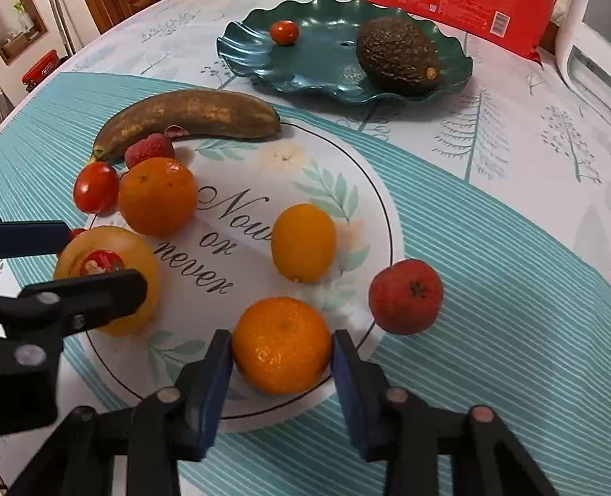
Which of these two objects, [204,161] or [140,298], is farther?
[204,161]

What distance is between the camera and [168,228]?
5.78 inches

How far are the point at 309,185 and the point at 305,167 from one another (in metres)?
0.015

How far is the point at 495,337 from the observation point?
0.430 feet

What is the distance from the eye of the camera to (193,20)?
33.1 cm

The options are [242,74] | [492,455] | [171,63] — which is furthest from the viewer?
[171,63]

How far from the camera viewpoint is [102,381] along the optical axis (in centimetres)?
12.3

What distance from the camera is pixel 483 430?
5.9 cm

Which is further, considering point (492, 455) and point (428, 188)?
point (428, 188)

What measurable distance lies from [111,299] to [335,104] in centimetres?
19.9

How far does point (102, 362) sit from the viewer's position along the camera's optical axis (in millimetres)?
127

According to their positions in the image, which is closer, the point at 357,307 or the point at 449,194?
the point at 357,307

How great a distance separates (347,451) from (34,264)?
0.239 metres

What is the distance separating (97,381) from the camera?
0.402 feet

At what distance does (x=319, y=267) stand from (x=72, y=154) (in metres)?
0.250

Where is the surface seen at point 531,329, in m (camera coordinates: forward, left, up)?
(0.131, -0.130, -0.044)

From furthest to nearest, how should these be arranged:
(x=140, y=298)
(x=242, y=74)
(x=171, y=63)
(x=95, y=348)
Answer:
(x=171, y=63), (x=242, y=74), (x=95, y=348), (x=140, y=298)

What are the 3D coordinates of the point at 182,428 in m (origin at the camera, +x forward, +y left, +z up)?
(0.065, 0.032, -0.048)

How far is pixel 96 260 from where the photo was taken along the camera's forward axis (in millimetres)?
100

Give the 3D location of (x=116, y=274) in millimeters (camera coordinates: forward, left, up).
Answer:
(94, 69, -9)

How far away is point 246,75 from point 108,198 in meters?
0.133

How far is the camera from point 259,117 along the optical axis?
173 millimetres
